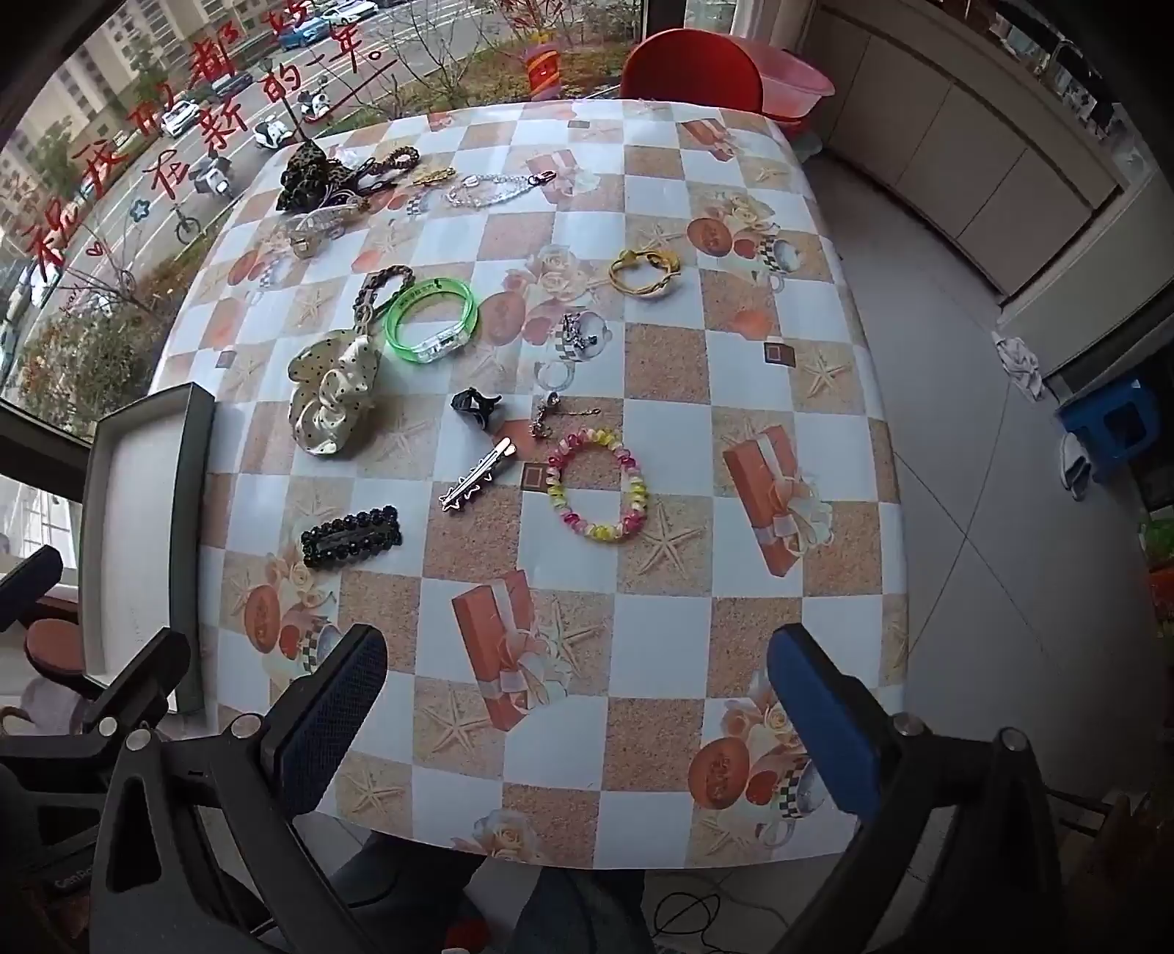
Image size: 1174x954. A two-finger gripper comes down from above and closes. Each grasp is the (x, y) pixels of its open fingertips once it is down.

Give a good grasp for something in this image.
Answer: [[481, 452], [487, 371]]

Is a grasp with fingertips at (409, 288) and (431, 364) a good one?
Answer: Yes

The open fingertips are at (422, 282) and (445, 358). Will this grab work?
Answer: Yes

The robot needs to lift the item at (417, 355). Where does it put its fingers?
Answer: [[382, 331], [483, 318]]

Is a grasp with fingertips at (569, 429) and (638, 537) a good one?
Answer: Yes

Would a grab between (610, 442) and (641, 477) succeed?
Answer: No

